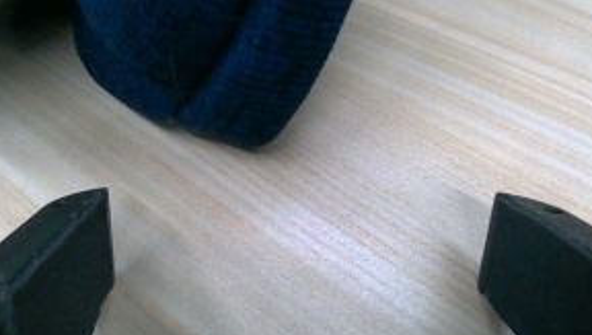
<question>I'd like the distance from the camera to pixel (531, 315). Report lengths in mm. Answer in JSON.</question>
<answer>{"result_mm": 78}</answer>
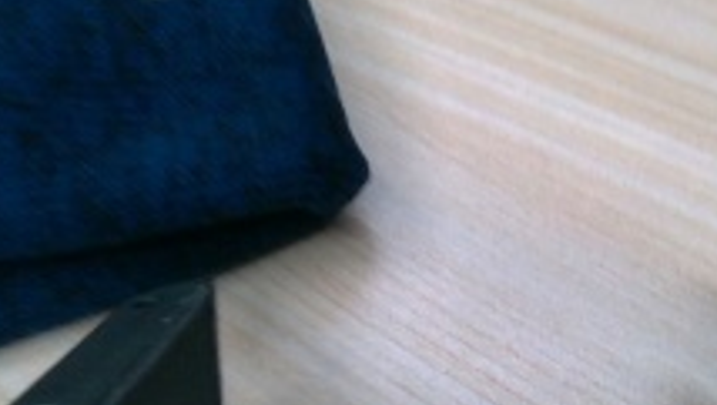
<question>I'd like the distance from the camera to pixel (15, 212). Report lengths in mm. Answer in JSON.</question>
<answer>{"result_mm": 109}</answer>
